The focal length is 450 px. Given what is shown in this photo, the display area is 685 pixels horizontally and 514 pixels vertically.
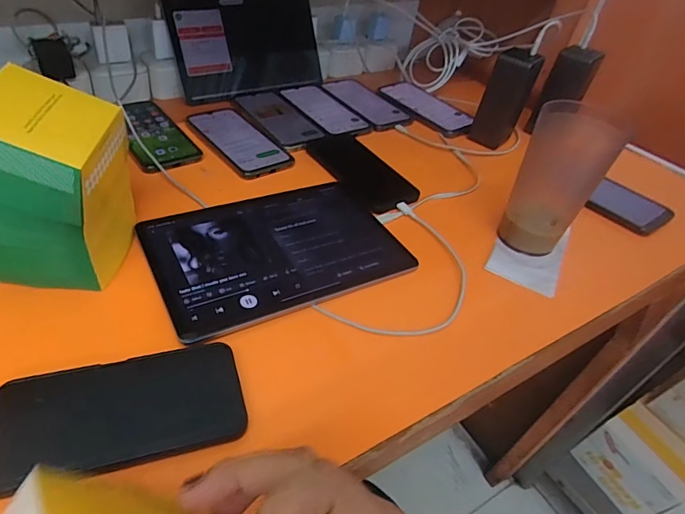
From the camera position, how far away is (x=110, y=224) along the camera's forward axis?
38.7 centimetres

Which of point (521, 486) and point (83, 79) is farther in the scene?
point (521, 486)

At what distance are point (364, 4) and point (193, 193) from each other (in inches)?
22.29

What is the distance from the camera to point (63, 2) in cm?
58.7

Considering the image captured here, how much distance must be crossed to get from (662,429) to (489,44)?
0.878 m

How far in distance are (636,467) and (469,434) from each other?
36.9cm

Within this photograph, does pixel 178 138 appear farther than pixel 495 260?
Yes

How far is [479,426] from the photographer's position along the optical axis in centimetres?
117.8

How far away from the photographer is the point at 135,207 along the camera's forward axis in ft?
1.486

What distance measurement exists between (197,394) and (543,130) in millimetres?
412

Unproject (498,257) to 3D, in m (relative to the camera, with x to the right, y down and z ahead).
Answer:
(0.165, 0.001, 0.500)

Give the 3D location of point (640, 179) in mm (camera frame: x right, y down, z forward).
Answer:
(471, -123, 768)

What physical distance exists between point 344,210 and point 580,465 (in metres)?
0.935

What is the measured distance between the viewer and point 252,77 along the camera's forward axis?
0.718 metres

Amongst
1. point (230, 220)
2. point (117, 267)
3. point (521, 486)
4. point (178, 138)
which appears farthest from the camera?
point (521, 486)

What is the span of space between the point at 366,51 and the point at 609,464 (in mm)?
1009

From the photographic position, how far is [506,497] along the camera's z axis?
1156 millimetres

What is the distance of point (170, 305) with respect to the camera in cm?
37.3

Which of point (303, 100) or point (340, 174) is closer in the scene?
point (340, 174)

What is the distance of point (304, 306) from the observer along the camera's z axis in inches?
15.97

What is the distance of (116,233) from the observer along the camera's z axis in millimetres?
402

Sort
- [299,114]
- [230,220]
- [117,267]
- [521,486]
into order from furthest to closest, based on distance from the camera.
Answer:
[521,486], [299,114], [230,220], [117,267]

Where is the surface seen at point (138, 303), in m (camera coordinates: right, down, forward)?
(-0.177, 0.040, 0.371)
